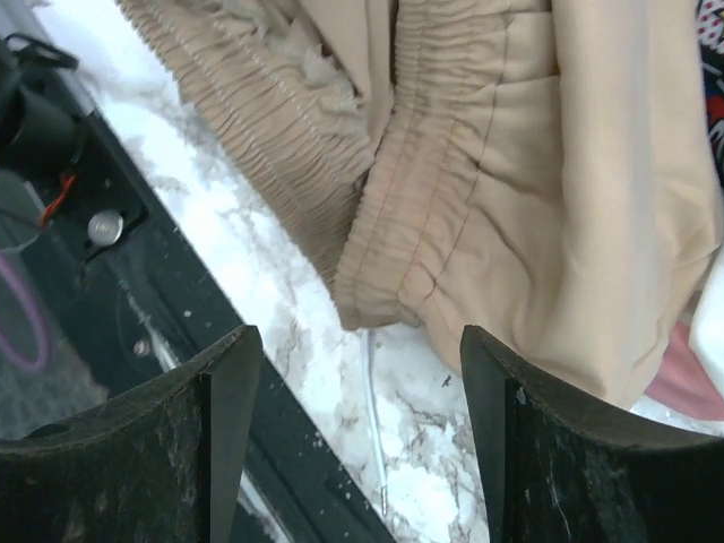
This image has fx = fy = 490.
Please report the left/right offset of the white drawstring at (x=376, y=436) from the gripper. right by 3mm
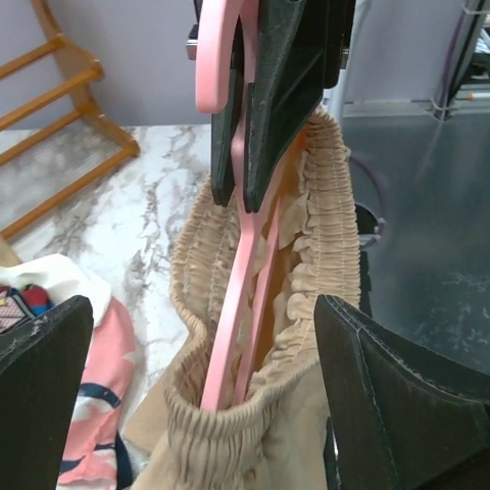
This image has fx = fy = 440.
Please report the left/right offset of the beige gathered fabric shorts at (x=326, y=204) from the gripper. right by 74mm
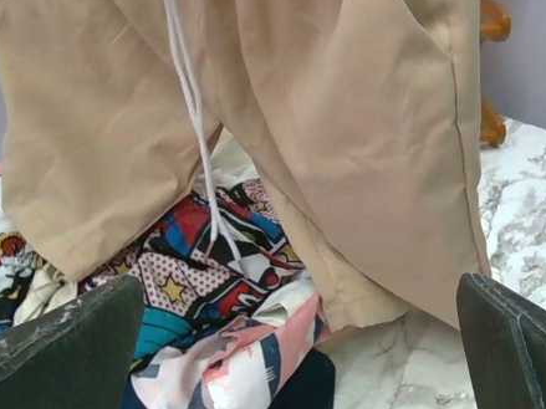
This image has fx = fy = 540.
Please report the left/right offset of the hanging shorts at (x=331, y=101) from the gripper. right by 10mm
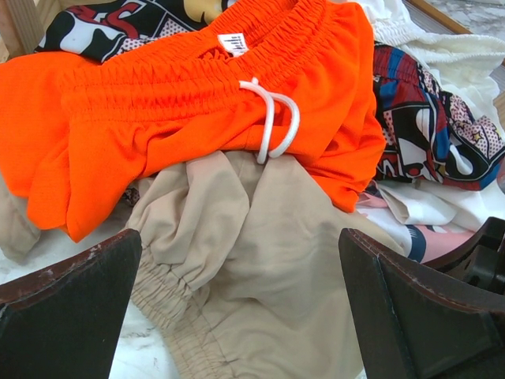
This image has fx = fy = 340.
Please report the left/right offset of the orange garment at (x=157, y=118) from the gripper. left by 71mm
